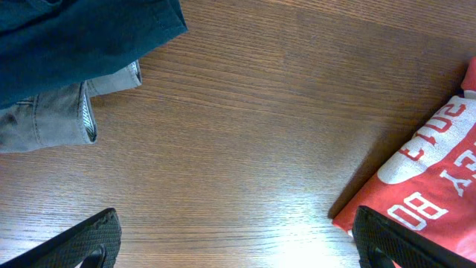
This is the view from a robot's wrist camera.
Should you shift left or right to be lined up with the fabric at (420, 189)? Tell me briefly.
right
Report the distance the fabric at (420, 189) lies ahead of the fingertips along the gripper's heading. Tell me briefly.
Around 14.2 centimeters forward.
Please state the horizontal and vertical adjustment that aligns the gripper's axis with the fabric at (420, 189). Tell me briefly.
Shift 20.3 centimeters right and 10.0 centimeters down.
